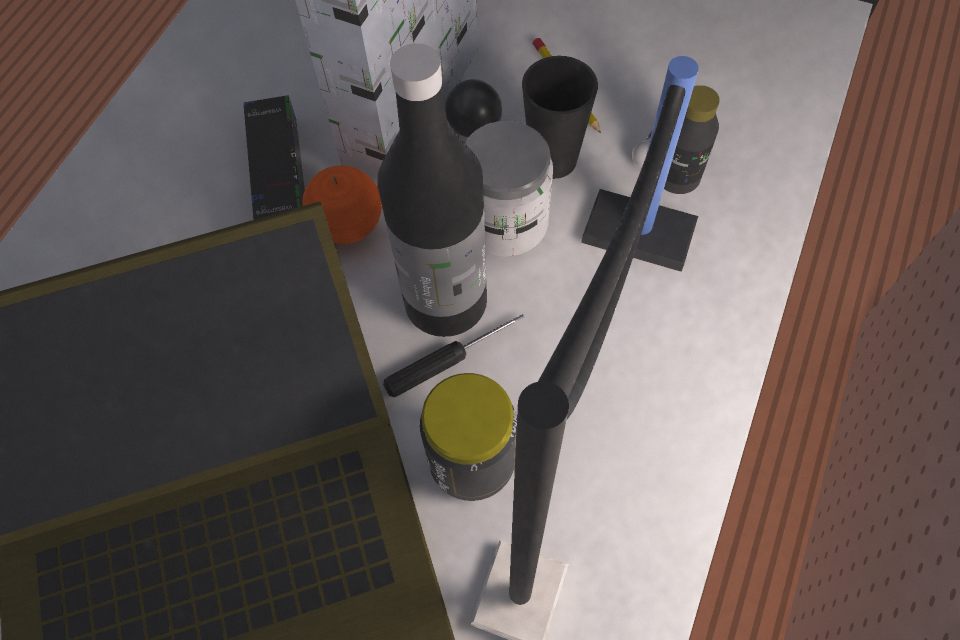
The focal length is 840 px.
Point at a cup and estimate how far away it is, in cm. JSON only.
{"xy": [560, 93], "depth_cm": 79.0}
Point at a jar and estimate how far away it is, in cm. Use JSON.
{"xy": [513, 185], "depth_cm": 69.6}
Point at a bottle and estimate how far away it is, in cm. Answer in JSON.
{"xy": [694, 141], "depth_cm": 74.5}
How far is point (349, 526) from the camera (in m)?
0.666
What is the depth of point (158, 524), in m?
0.670
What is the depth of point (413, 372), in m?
0.717
